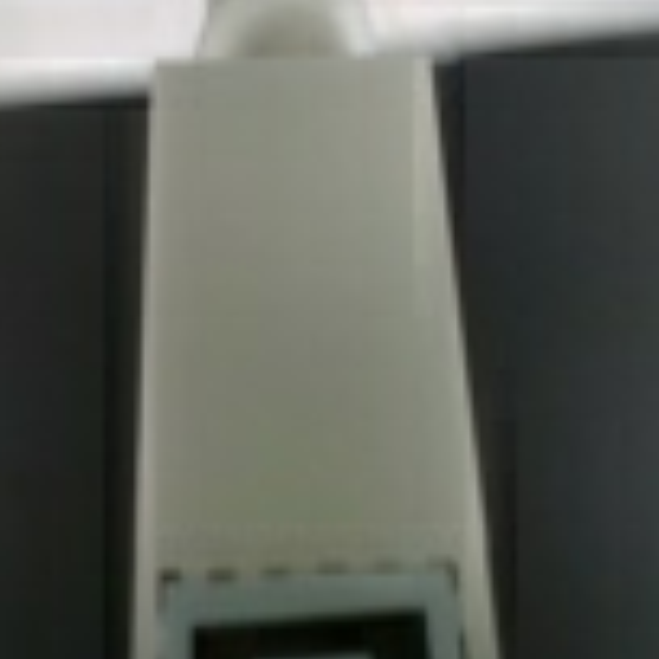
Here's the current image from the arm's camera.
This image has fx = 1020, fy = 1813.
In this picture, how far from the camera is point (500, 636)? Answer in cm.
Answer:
37.4 centimeters
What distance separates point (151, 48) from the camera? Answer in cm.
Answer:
25.4 centimeters
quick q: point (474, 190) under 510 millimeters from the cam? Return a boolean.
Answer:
true
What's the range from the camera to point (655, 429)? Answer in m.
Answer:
0.345 meters
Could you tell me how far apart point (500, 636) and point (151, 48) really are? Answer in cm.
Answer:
19.0 centimeters
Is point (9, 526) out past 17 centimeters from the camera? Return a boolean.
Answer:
true
